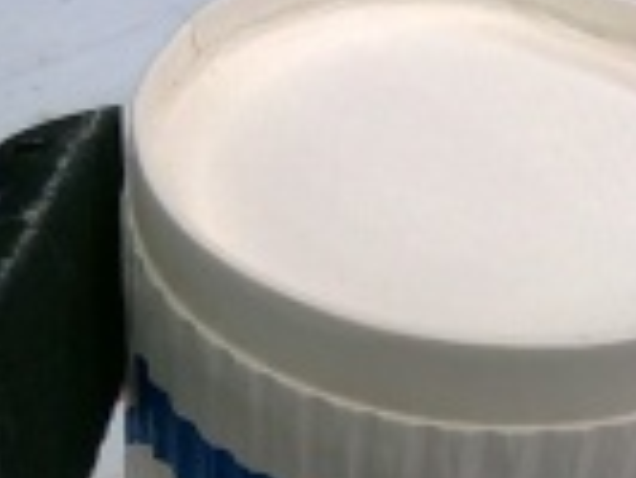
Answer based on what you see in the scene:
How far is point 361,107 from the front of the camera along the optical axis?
9.4 centimetres

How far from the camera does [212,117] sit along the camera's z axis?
0.09m

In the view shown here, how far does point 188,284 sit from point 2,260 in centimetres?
1.3

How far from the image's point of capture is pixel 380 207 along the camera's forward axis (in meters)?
0.08

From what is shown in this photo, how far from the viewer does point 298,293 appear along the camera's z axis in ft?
0.24

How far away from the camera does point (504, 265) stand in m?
0.08

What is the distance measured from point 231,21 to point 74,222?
0.03 metres

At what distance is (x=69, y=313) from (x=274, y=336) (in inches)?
0.90

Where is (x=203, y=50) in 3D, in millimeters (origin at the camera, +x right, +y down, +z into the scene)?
(-11, -18, 98)

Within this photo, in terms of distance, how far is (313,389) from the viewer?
7.4cm

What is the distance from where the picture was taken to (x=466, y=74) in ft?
0.32

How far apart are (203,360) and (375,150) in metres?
0.02

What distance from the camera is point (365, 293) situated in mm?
76

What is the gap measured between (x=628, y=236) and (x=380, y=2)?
0.04 m

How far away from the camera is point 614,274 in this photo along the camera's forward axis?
0.257 feet

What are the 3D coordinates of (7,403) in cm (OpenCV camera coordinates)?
(-2.2, 1.2, 7.6)

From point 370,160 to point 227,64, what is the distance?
1.9cm

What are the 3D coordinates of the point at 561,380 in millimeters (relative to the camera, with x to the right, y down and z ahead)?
(17, 10, 70)
